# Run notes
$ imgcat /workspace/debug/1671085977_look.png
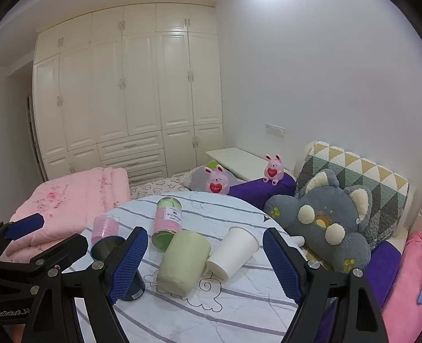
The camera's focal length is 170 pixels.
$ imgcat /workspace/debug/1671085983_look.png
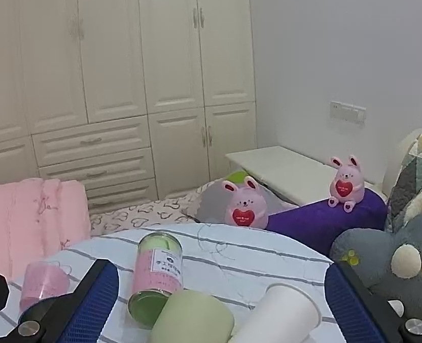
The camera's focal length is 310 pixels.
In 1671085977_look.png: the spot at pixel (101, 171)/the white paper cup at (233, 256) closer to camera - The white paper cup at (233, 256).
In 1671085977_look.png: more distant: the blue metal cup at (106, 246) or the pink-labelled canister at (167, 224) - The pink-labelled canister.
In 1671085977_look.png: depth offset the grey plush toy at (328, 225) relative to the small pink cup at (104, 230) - 10.9 inches.
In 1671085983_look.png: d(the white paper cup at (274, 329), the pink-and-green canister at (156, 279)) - 5.8 inches.
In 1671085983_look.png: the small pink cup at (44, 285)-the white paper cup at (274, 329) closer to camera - The white paper cup.
